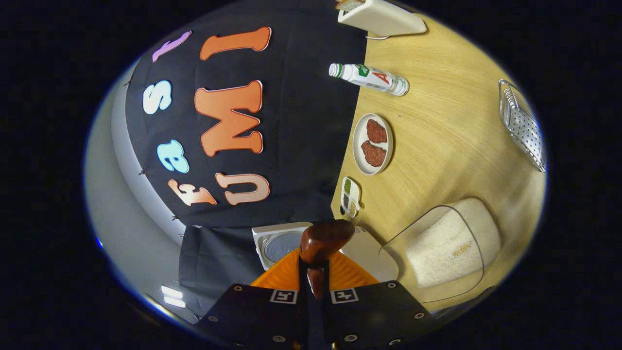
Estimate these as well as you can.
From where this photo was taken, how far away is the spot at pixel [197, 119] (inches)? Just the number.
20

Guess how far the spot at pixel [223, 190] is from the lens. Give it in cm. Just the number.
79

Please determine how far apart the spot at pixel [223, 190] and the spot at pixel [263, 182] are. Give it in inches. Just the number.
10

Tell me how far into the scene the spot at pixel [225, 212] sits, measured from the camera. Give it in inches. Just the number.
35

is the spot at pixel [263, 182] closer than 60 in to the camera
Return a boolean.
true

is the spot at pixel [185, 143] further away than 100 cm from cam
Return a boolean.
false

